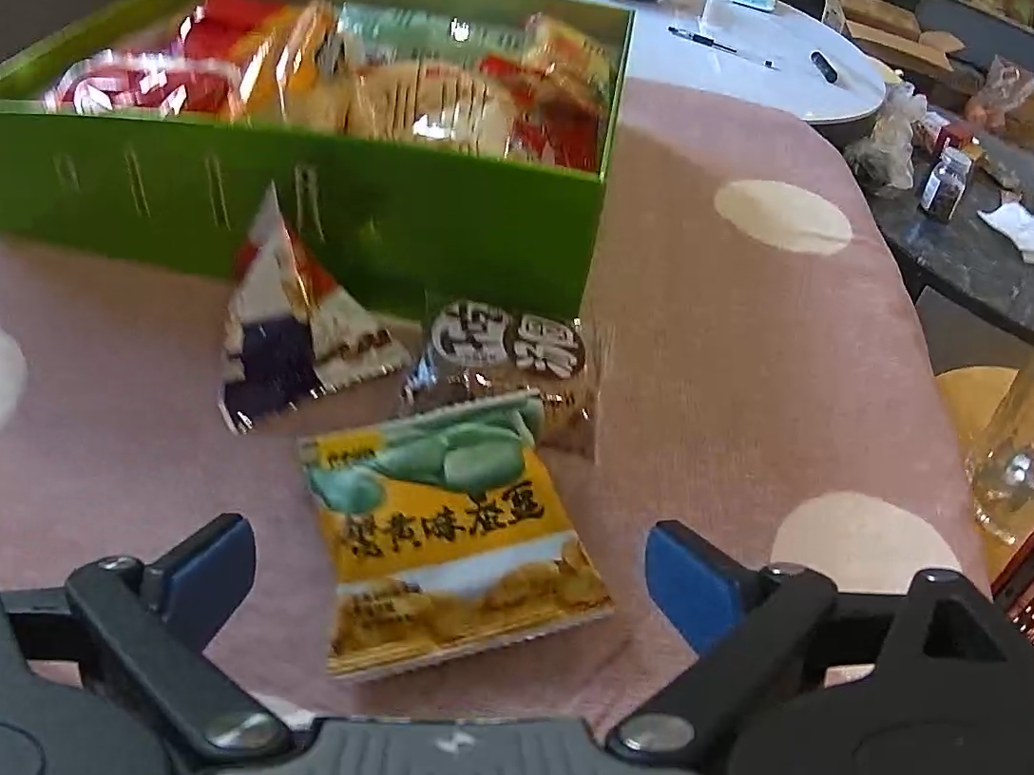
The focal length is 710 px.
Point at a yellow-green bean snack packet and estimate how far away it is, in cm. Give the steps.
Location: (451, 542)
Opposite edges: (331, 559), (567, 509)
Size in the image = √((567 - 331)² + (559 - 509)²) = 241 px
True size ≈ 5.9 cm
Distance from the camera = focal length · true size / size in the image = 710 · 5.9 / 241 = 17.4 cm
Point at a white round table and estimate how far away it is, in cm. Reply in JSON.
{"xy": [745, 59], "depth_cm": 75.8}
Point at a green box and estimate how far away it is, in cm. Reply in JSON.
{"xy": [290, 182], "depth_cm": 21.5}
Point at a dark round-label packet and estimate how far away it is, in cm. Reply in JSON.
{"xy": [503, 357], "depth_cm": 19.8}
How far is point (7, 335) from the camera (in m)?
0.234
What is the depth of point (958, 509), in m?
0.189
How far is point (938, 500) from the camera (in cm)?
19.2
